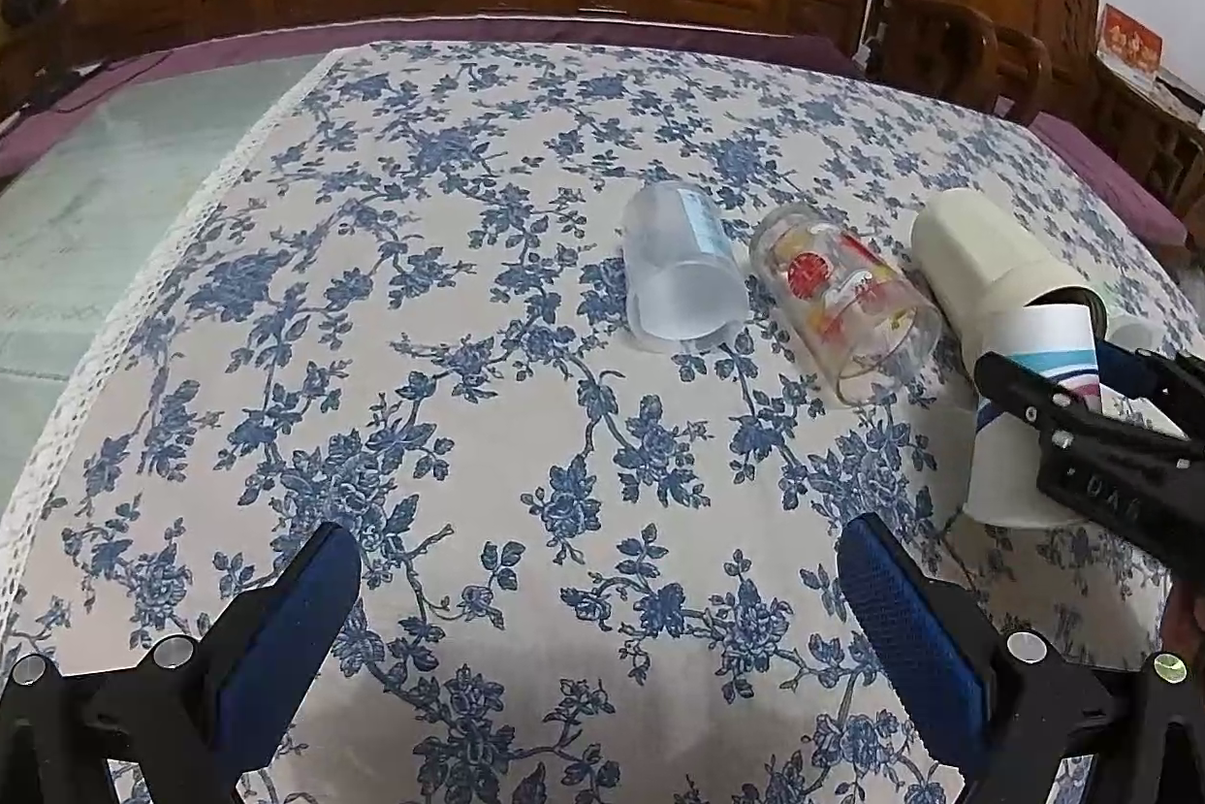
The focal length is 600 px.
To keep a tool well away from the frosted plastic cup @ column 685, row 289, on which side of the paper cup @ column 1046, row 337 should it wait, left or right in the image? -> right
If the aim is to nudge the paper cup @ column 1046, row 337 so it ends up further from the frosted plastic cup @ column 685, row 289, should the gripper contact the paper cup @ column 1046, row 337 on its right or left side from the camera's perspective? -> left
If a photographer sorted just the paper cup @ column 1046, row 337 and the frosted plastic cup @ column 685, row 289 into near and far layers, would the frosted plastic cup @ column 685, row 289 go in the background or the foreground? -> the background
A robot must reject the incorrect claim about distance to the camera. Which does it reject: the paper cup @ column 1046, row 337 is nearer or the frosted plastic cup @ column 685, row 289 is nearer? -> the frosted plastic cup is nearer
